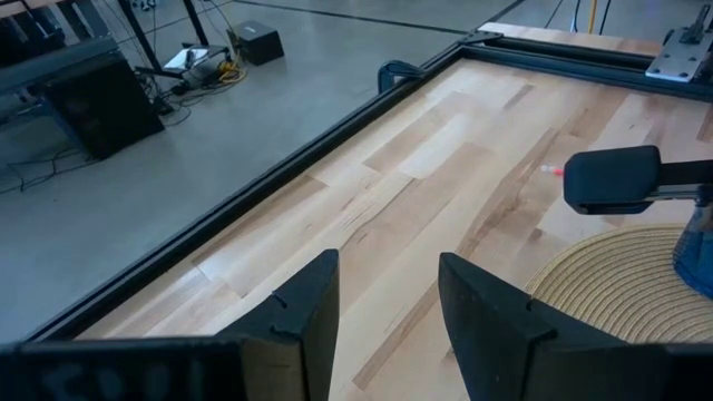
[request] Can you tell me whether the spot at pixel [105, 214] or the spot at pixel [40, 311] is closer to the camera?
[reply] The spot at pixel [40, 311]
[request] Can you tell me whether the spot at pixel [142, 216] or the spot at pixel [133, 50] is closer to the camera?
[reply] The spot at pixel [142, 216]
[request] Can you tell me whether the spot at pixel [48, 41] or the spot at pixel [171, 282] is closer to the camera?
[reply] The spot at pixel [171, 282]
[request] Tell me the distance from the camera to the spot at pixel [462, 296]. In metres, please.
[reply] 0.09 meters
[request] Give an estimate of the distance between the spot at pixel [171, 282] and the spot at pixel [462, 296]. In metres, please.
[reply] 0.36 meters
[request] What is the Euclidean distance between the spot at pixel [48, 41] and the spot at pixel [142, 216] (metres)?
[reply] 1.26 meters
